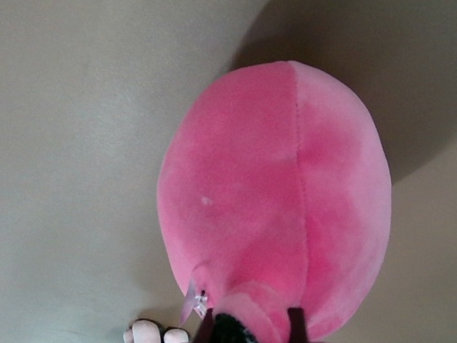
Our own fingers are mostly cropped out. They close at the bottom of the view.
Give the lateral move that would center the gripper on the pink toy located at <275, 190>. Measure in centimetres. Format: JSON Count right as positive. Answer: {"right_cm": 1.0}
